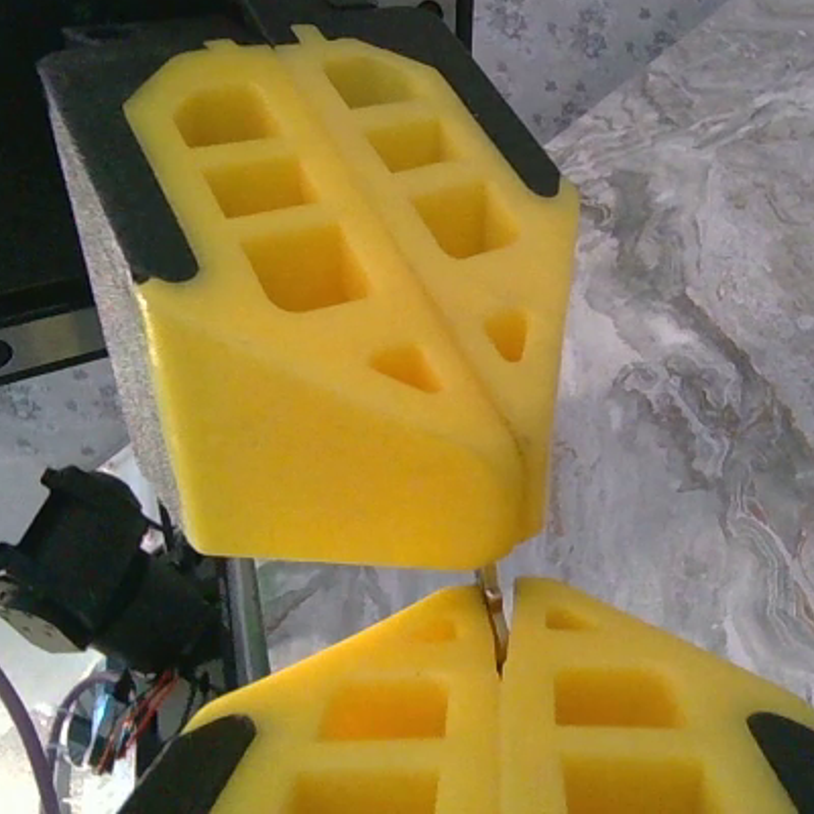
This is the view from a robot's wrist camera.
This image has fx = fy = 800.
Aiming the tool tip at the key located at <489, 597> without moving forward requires 1 mm left and 9 mm up.
